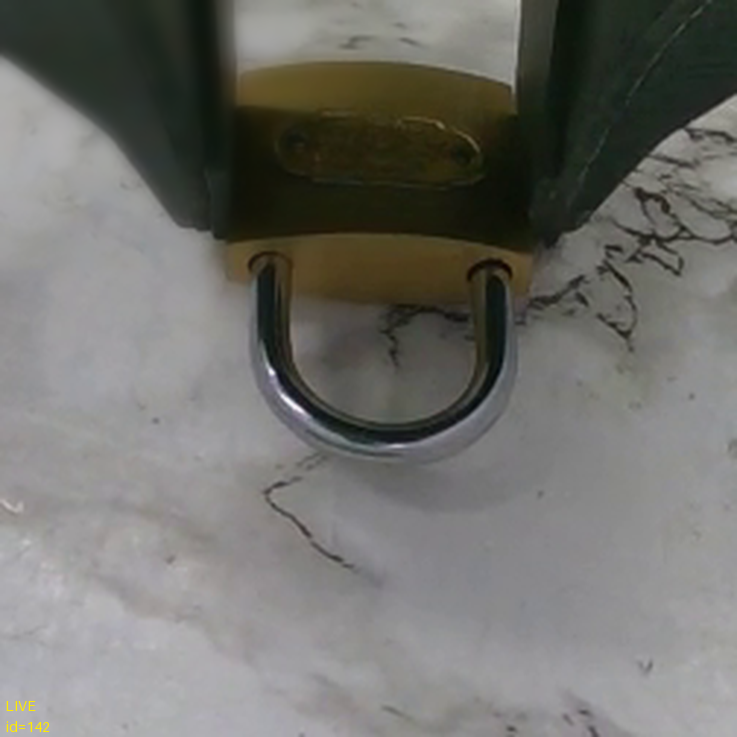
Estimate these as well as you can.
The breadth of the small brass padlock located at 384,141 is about 3.6 centimeters.
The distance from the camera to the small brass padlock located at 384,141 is 14.1 centimeters.
